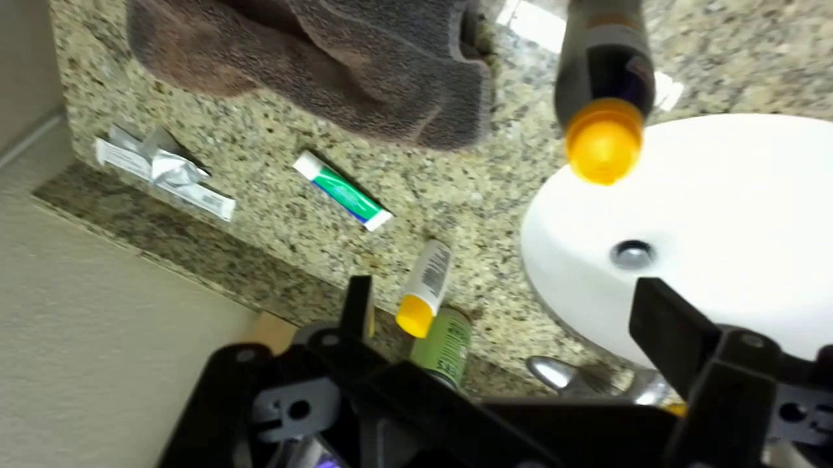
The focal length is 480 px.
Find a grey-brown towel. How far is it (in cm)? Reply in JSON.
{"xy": [362, 59], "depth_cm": 38.8}
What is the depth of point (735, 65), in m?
0.348
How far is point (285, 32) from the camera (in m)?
0.389
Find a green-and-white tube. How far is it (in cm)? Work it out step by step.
Pixel: (310, 166)
Edge pixels: (298, 159), (382, 223)
Size in the image = sqrt((382 - 298)^2 + (223 - 159)^2) = 106 px
Real size: about 11.5 cm
Distance from the camera = focal length * real size / size in the image = 480 * 11.5 / 106 = 52.1 cm
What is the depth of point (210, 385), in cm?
9.7
